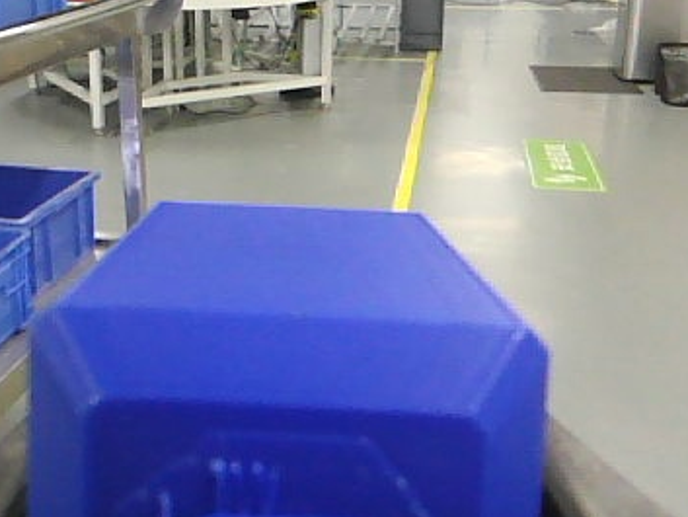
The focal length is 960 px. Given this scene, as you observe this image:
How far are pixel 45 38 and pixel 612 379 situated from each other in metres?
1.599

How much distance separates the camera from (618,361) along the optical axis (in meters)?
2.473

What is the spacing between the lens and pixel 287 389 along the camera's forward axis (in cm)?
7.9

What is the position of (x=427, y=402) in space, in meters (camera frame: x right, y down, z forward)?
(0.007, 0.011, 0.078)

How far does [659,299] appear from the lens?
2.843 metres

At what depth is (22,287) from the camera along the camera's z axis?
1635 mm

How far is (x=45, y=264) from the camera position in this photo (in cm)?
174.2

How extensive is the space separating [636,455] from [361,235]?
2.099 meters

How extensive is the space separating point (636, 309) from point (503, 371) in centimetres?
281.5

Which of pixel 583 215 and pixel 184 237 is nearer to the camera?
pixel 184 237

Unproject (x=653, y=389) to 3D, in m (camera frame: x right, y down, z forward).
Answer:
(0.723, 0.305, 2.353)

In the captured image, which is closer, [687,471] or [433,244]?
[433,244]

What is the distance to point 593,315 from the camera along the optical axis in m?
2.726

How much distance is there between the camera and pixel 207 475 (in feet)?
0.258

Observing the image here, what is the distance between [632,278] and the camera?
117.76 inches

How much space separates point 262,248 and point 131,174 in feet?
6.365

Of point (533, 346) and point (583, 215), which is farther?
point (583, 215)

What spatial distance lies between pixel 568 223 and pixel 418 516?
343.6cm

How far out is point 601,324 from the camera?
8.776 feet

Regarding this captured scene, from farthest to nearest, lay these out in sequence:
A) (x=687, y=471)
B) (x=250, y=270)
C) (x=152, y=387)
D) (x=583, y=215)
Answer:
(x=583, y=215), (x=687, y=471), (x=250, y=270), (x=152, y=387)

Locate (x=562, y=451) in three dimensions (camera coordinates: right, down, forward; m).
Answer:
(0.023, 0.020, 0.104)

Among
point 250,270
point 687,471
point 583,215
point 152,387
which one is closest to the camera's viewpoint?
point 152,387

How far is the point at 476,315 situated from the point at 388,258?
0.016 m
